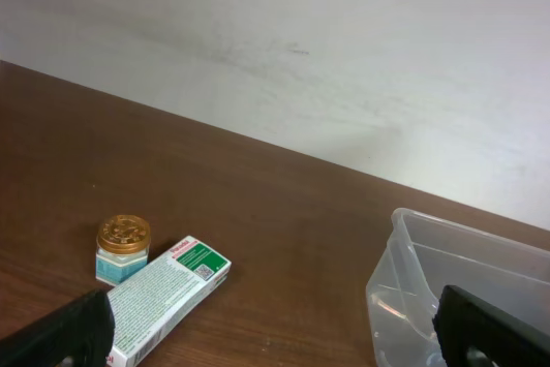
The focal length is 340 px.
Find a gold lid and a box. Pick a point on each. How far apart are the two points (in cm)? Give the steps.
Gold lid: pixel (124, 233), depth ≈ 26.6 cm
Box: pixel (154, 299), depth ≈ 24.8 cm
Offset in the image plane ≈ 5.6 cm
Depth offset = 26.6 - 24.8 = 1.8 cm
Distance = √(offset in the image plane² + depth offset²) = √(5.6² + 1.8²) = 5.9 cm
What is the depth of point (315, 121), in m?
0.613
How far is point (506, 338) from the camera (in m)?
0.068
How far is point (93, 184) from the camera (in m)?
0.388
